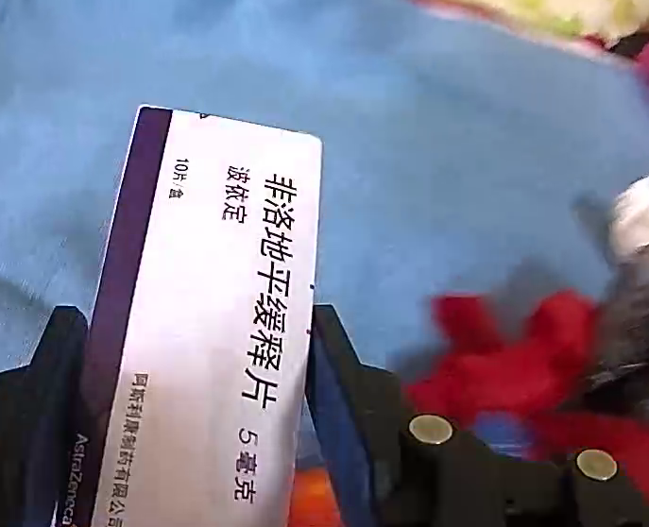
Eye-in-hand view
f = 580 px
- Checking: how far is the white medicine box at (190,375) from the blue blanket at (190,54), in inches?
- 12.5 in
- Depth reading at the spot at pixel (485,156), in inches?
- 15.0 in
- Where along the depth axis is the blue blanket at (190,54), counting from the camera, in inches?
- 14.5 in
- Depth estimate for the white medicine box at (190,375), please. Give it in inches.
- 4.1 in
